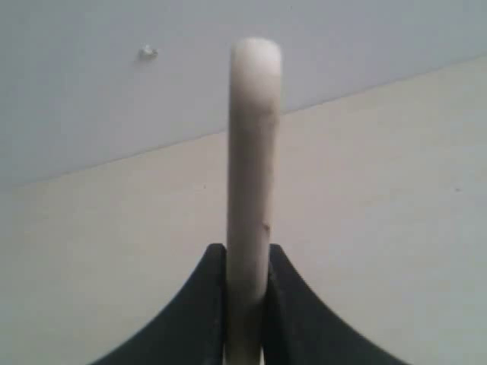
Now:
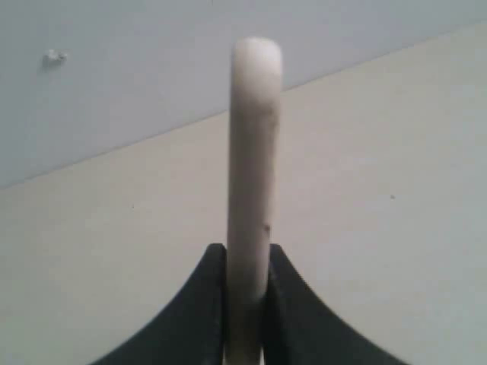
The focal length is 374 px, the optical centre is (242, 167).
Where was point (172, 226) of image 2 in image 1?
hidden
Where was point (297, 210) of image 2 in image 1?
[361, 196]
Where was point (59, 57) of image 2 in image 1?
[153, 52]
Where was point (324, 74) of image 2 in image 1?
[389, 81]
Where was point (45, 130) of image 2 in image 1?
[131, 118]
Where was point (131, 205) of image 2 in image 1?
[203, 186]
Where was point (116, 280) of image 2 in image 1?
[190, 244]
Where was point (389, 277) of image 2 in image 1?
[452, 256]
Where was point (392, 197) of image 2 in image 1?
[457, 189]
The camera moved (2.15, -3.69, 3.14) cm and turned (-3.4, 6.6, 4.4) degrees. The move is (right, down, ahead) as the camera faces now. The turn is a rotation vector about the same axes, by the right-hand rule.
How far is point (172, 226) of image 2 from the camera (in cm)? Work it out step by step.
In image 1: hidden, so can't triangulate
Depth by eye ≈ 33.8 cm
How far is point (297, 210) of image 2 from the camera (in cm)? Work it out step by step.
In image 1: (361, 196)
Lens distortion: small
Without the rotation = (361, 196) rotated by (3.4, -6.6, -4.4) degrees = (316, 166)
Parallax in y = 166 − 210 = -44 px
Pixels from centre = 166 − 167 = -1 px
Depth = (focal length × move down − pixels from centre × move ahead) / parallax = (374 × (-3.69) − (-1) × 3.14) / (-44) = (-1380.06 − (-3.14)) / (-44) = -1376.92 / (-44) = 31.3 cm
